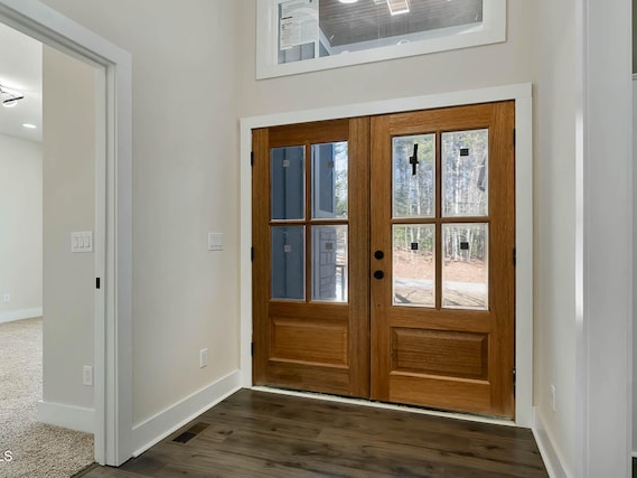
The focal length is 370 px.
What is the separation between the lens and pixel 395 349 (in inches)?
97.1

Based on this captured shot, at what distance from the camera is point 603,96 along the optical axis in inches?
51.7

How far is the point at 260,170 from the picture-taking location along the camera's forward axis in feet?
9.28

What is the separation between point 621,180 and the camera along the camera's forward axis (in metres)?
1.31

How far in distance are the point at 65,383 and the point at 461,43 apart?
3.26 m

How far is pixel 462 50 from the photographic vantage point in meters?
2.32

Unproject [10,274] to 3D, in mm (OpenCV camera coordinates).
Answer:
(-4515, 526, 5578)

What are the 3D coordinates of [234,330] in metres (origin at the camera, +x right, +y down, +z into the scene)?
(-0.65, 0.71, 2.88)

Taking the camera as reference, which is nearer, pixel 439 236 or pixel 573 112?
pixel 573 112

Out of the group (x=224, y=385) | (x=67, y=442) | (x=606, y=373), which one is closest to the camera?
(x=606, y=373)

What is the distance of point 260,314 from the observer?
2.84 metres

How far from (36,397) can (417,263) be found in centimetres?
290

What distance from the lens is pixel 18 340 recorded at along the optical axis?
14.3ft

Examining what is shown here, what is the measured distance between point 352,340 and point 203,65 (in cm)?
215

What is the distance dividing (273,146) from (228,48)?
0.81m

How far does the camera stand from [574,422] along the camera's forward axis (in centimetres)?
141

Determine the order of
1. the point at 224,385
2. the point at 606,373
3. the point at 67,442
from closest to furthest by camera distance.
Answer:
the point at 606,373 → the point at 67,442 → the point at 224,385

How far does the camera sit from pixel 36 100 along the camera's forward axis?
4.32 metres

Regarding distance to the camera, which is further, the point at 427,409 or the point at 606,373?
the point at 427,409

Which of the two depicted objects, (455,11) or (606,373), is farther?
(455,11)

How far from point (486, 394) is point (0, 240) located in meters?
6.49

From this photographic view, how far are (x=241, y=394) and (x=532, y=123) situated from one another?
2.67m

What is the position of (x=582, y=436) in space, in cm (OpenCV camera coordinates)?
(100, 75, 134)
